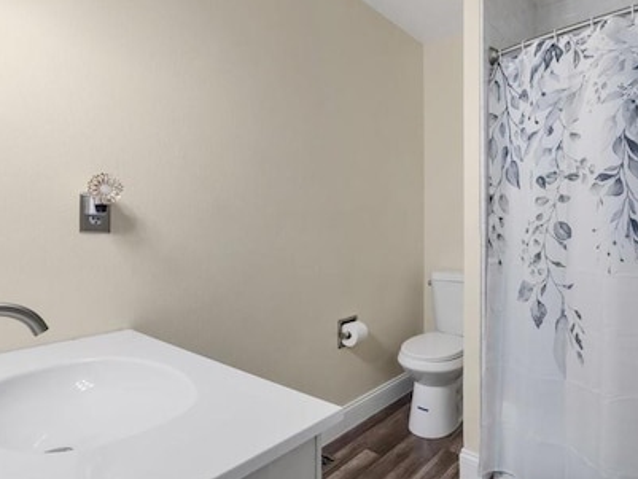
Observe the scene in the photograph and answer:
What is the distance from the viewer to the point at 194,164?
1527 mm

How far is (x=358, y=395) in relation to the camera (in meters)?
2.15

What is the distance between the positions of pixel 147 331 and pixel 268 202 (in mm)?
644

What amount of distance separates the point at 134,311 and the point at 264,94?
94 cm

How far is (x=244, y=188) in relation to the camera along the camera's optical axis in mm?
1668

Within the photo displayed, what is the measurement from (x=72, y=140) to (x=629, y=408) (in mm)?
1894

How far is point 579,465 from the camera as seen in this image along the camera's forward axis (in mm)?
1320

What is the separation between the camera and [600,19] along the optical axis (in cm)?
123

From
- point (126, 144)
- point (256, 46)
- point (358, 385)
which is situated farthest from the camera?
point (358, 385)

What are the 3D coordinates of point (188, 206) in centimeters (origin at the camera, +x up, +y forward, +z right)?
(12, 151, -44)

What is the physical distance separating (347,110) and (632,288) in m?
1.47

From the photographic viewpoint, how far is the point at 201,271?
5.11 ft

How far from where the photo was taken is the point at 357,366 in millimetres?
2143

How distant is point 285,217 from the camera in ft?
5.92

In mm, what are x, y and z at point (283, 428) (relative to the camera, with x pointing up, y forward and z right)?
(-307, 690, -48)

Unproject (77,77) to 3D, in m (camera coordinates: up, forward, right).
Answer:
(0.47, 1.28, -0.67)

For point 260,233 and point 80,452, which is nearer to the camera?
point 80,452

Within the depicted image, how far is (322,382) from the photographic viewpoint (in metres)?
1.98

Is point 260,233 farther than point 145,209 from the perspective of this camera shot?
Yes

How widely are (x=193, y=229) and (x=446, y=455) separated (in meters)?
1.46

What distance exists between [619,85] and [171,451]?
155cm

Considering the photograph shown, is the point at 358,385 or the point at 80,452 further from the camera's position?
the point at 358,385

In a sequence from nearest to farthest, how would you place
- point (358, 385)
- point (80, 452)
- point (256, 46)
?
point (80, 452) → point (256, 46) → point (358, 385)
